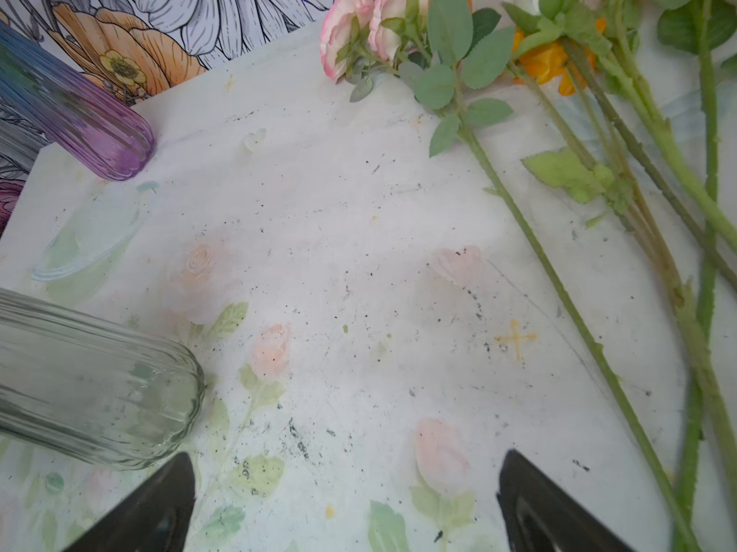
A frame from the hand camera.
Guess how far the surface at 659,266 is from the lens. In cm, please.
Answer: 20.3 cm.
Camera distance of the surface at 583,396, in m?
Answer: 0.196 m.
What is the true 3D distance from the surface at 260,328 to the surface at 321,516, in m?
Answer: 0.154 m.
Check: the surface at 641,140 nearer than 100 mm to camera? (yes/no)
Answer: No.
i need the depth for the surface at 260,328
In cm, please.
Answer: 28.7 cm.
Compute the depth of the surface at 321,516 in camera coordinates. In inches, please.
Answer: 8.4 in.
